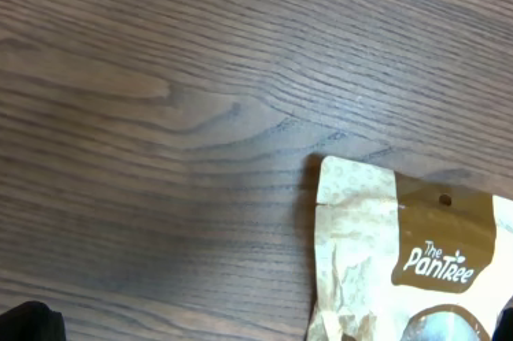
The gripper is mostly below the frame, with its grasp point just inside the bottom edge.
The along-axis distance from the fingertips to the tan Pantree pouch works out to 124 mm.
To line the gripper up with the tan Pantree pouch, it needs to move 82 mm right.
